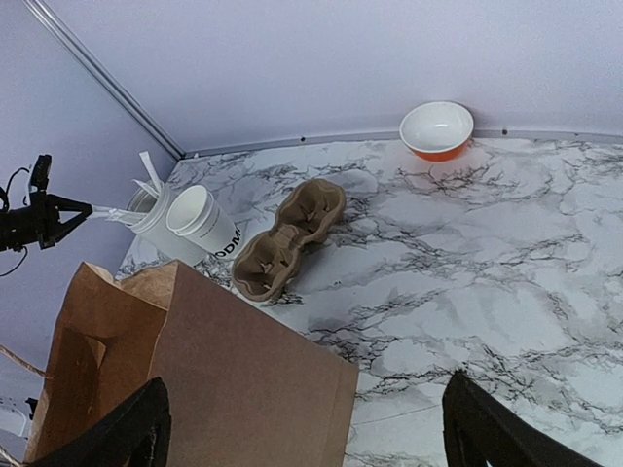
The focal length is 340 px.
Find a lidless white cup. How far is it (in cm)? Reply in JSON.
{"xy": [196, 218], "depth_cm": 49.7}
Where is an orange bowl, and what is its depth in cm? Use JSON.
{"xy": [438, 128], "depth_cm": 50.1}
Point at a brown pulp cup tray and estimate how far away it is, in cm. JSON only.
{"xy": [267, 263], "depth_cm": 53.1}
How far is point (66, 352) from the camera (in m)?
0.189
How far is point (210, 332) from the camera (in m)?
0.170
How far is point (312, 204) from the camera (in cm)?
55.1
